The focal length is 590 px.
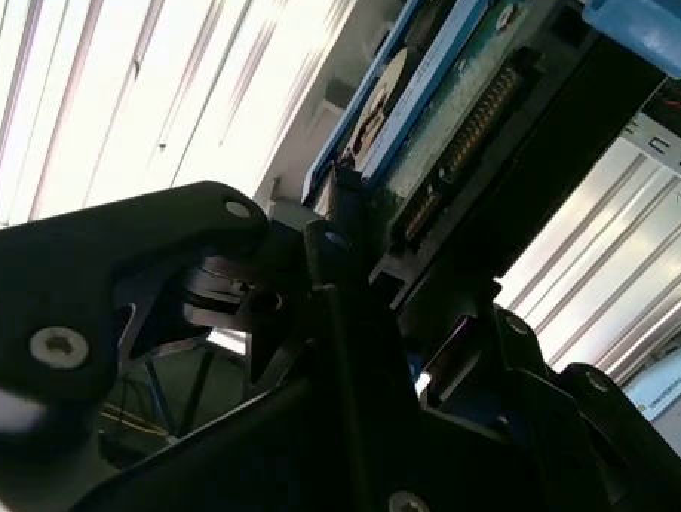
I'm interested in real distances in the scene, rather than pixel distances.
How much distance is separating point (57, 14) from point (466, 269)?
1.459 ft

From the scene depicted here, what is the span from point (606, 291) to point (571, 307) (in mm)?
35

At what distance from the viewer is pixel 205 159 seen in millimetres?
507

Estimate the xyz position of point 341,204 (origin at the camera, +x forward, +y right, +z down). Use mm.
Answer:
(148, 0, -13)

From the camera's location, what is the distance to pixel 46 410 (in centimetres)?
6.3

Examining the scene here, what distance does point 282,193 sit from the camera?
50.9 centimetres

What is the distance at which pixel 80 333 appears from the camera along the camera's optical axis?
72 mm

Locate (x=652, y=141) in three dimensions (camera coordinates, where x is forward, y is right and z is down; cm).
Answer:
(30.2, 16.3, -6.0)

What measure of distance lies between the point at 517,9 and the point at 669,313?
549 mm

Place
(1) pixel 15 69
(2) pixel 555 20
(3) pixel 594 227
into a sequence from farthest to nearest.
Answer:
(3) pixel 594 227, (1) pixel 15 69, (2) pixel 555 20

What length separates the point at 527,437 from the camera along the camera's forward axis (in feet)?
0.29

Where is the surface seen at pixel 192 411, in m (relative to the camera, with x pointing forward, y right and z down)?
(1.692, -0.425, 0.447)

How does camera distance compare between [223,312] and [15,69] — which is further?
[15,69]

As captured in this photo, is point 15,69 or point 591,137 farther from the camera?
point 15,69

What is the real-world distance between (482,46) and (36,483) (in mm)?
117

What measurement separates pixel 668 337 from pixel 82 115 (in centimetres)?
59.1

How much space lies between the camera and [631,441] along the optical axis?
105 mm

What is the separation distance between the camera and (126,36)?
45.4 centimetres

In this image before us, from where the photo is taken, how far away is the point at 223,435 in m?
0.07

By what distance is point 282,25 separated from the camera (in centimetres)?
44.7

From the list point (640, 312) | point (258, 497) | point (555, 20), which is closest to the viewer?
point (258, 497)

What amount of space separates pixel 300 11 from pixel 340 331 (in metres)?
0.40

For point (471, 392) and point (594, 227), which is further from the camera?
point (594, 227)
